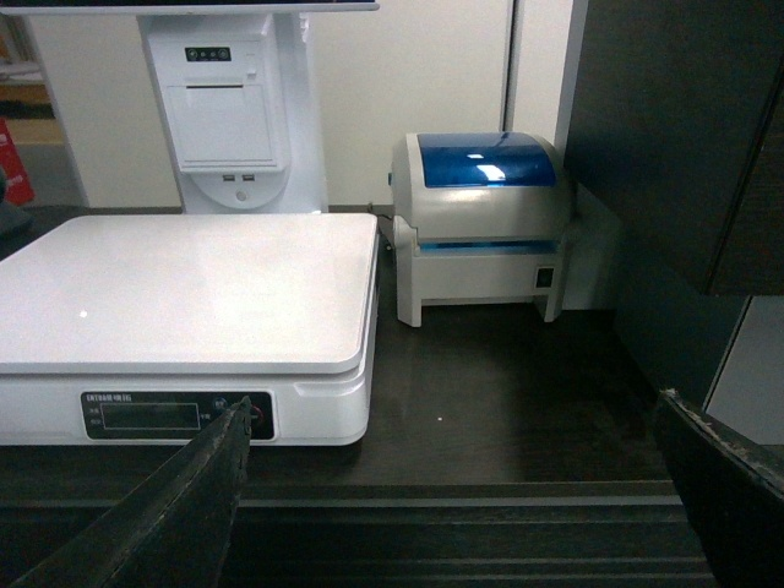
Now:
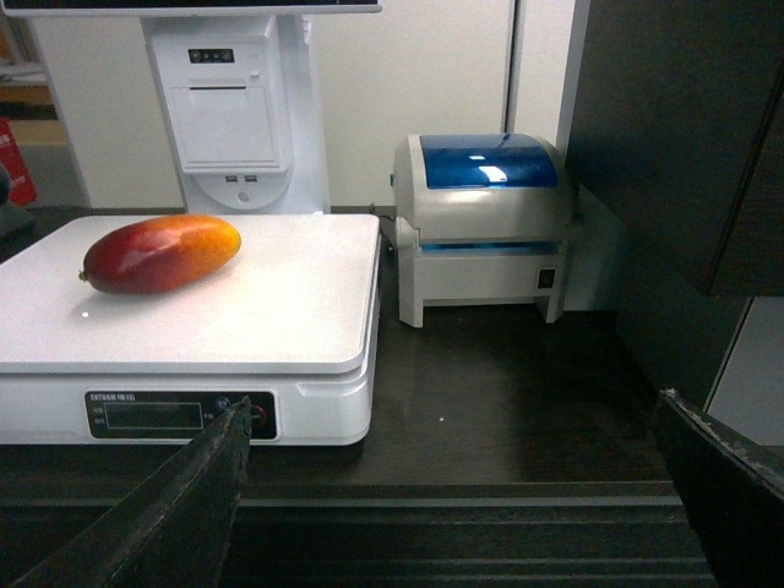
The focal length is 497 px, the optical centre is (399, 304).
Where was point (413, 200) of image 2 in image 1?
[411, 199]
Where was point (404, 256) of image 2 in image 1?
[402, 255]
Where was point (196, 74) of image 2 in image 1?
[193, 72]
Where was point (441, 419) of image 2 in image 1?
[439, 419]
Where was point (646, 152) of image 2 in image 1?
[644, 151]
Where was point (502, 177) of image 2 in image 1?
[501, 175]
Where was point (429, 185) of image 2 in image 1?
[427, 184]
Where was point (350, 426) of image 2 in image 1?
[348, 426]
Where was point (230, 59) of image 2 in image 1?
[227, 57]
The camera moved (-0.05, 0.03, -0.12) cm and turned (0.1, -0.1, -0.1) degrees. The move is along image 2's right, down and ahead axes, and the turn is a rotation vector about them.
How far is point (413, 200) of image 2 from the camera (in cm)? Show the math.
In image 1: (411, 199)
Lens distortion: small
Corrected for the turn = (411, 199) rotated by (-0.1, 0.1, 0.1) degrees = (412, 200)
Shift in x = 412 − 413 = -1 px, too small to triangulate
Estimated depth ≈ 46.2 cm
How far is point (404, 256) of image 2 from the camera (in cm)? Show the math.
In image 1: (402, 255)
Lens distortion: small
Corrected for the turn = (402, 255) rotated by (-0.1, 0.1, 0.1) degrees = (403, 256)
Shift in x = 403 − 404 = -1 px, too small to triangulate
Estimated depth ≈ 48.8 cm
